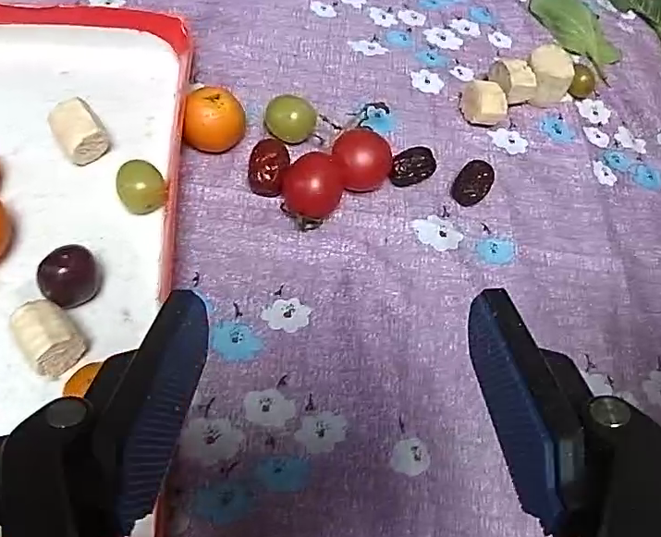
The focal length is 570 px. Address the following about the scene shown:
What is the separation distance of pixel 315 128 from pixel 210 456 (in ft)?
0.618

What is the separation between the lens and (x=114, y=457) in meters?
0.074

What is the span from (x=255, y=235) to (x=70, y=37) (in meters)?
0.177

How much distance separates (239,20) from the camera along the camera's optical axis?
0.357 meters

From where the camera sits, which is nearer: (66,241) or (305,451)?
(305,451)

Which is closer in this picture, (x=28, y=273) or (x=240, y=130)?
(x=28, y=273)

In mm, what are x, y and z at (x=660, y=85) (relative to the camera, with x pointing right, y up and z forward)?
(277, 141, 400)

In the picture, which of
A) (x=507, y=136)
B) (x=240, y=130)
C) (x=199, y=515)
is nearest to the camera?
(x=199, y=515)

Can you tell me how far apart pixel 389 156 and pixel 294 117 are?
0.183 feet

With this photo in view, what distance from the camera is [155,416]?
8.8cm

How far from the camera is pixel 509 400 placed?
0.091 metres

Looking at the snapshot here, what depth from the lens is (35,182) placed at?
0.865ft

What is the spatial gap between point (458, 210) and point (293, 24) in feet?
0.578

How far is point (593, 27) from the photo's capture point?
409 mm

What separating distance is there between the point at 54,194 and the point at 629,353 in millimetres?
308

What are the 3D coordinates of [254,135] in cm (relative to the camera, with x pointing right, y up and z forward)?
(-4.2, 7.3, 30.8)

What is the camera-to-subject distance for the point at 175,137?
0.270 m

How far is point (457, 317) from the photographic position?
0.889 feet

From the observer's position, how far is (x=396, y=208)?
0.297 m

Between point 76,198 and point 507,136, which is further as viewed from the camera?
point 507,136

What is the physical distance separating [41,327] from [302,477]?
11.9 centimetres

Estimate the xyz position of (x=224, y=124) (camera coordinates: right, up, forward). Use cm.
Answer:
(-5.5, 7.3, 28.4)

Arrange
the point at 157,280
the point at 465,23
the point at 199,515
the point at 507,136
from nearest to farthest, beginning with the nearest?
the point at 199,515 → the point at 157,280 → the point at 507,136 → the point at 465,23
